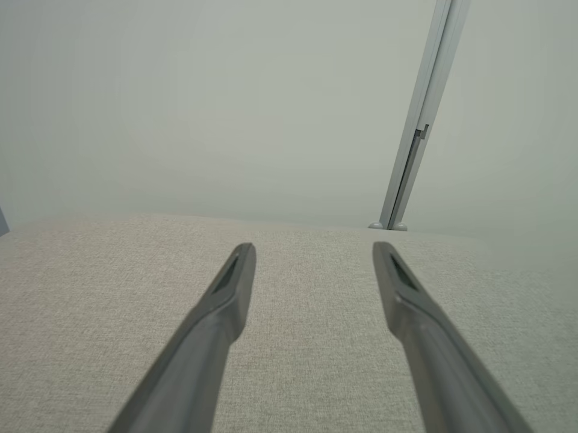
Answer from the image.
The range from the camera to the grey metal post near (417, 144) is 648 millimetres.
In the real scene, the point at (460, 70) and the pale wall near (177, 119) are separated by 590 millimetres, point to point.
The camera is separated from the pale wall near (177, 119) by 619 millimetres.
